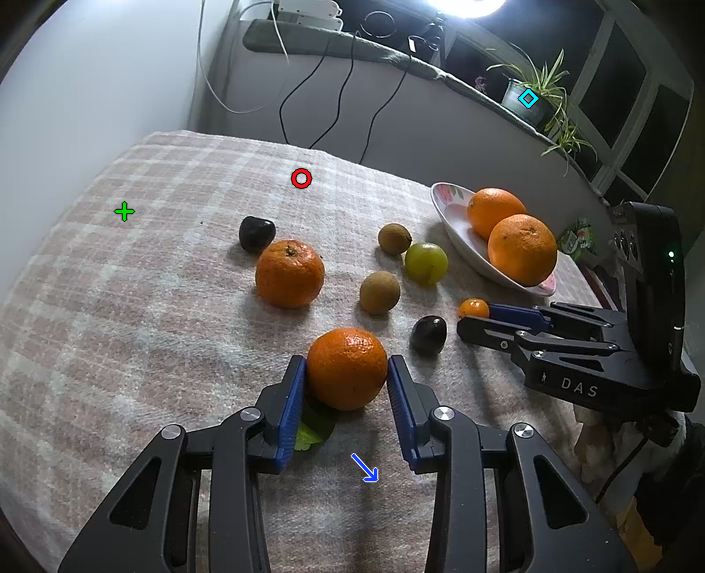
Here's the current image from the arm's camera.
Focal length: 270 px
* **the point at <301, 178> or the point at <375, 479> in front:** the point at <375, 479>
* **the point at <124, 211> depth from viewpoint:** 6 inches
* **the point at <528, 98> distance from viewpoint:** 19 inches
